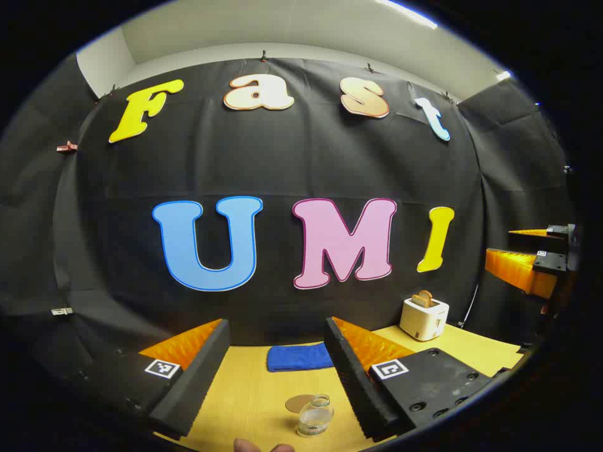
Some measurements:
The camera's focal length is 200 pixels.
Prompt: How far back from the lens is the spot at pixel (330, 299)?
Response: 63.2 cm

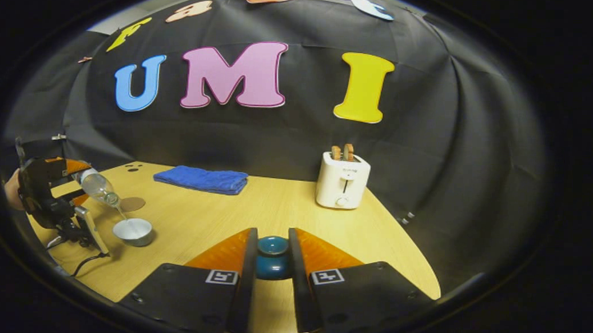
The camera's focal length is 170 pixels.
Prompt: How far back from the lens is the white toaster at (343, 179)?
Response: 42.7 cm

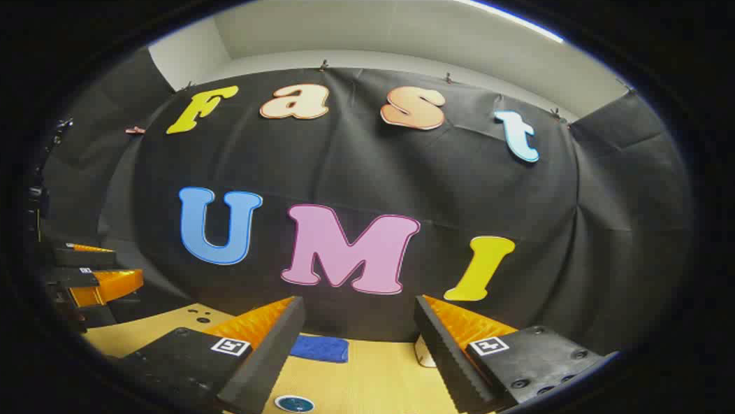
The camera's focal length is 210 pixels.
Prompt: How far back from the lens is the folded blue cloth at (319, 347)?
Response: 58.8 cm

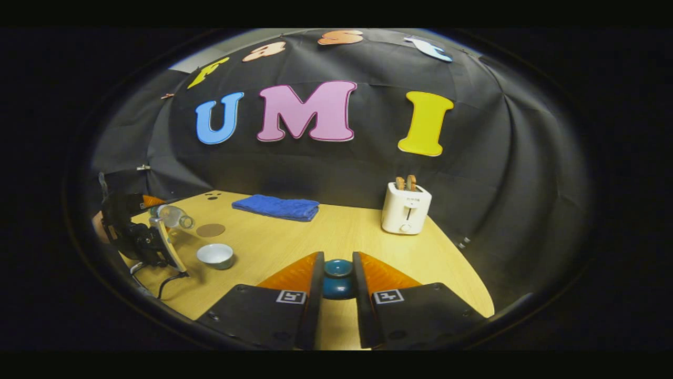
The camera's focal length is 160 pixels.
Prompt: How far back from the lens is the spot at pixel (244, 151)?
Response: 58.1 cm

